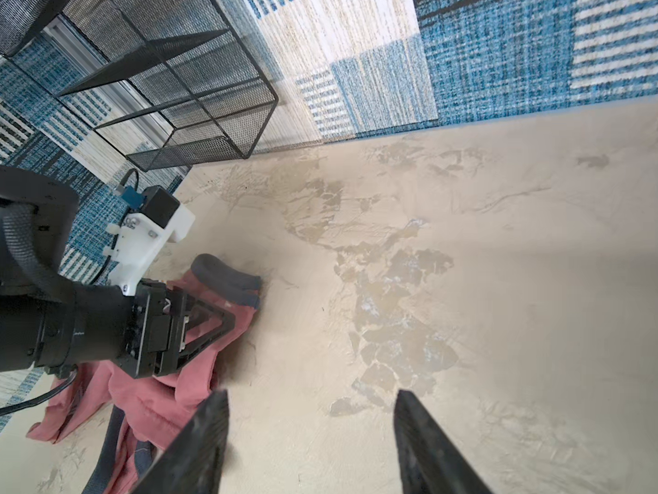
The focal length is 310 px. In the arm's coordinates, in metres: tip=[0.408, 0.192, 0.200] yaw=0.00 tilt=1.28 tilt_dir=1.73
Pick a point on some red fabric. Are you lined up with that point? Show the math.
Red fabric: pixel (160, 402)
Where the gripper would land if it went straight down: (436, 491)
Error right in the image ~ -0.257 m
Error up in the image ~ 0.083 m
Image right, in the arm's axes = (cos(yaw), sin(yaw)) = (cos(0.00), sin(0.00)) = (1.000, 0.000)
Image up, in the arm's axes = (-sin(yaw), cos(yaw)) = (0.000, 1.000)
Move = error right * image right + error up * image up = -0.257 * (1.000, 0.000) + 0.083 * (0.000, 1.000) = (-0.257, 0.083) m
Goal = tip + move = (0.408, 0.192) + (-0.257, 0.083) = (0.151, 0.275) m
Distance to move = sqrt((-0.257)**2 + 0.083**2) = 0.270 m
Lined up (within 0.02 m)? 0.270 >= 0.02, so no
